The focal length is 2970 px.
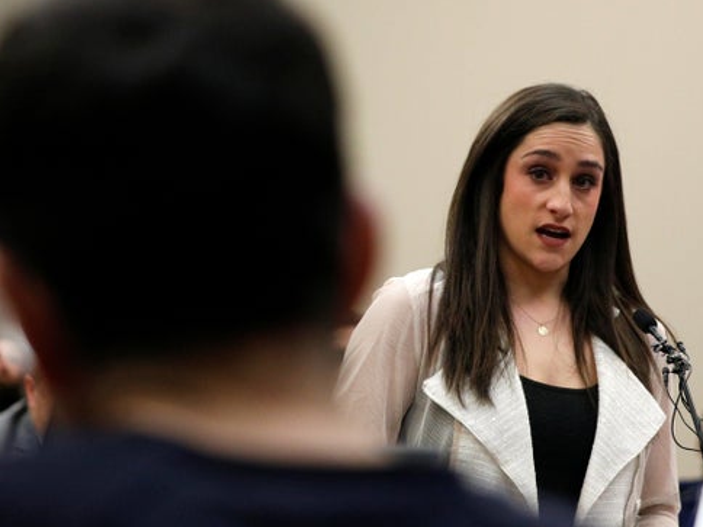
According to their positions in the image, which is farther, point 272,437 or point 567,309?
point 567,309

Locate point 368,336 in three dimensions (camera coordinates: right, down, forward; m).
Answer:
(0.03, 0.12, 4.88)

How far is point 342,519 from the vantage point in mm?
1353

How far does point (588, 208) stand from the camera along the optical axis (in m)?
5.25

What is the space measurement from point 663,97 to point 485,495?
34.0 feet

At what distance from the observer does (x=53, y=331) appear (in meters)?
1.49

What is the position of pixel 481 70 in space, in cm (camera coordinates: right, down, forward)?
(54, -81, 1241)

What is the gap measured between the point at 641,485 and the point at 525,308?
0.38m

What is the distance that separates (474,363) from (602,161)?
2.02 ft

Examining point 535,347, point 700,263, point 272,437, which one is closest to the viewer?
point 272,437

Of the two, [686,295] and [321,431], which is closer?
[321,431]

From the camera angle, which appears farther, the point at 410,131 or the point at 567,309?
the point at 410,131

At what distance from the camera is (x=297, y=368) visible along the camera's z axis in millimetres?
1483

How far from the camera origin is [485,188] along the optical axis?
525 cm

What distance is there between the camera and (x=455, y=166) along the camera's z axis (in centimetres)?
1247

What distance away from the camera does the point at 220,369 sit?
4.78ft

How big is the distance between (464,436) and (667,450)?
580 mm

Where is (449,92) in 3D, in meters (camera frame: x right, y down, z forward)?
(0.41, -0.72, 12.49)

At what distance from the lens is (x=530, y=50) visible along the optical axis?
12.2 meters

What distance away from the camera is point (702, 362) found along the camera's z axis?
1162cm

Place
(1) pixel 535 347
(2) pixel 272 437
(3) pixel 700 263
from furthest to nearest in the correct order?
(3) pixel 700 263
(1) pixel 535 347
(2) pixel 272 437

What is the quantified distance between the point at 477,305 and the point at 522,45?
24.2 feet

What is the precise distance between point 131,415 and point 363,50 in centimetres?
1142
